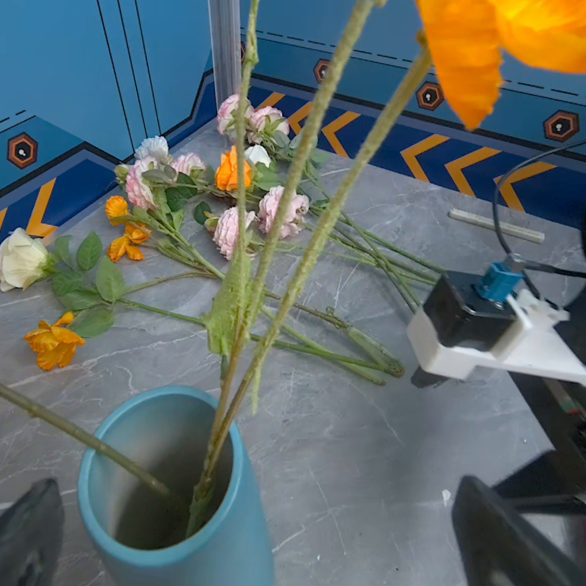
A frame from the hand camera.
[INFO] the blue vase at (196, 585) forward offset from the gripper tips along the tool axis: 3 cm
[INFO] L/R of the blue vase at (196, 585) w.r.t. gripper: left
[INFO] hand-cam up/down offset from the tool axis to the blue vase at (196, 585): 10 cm down
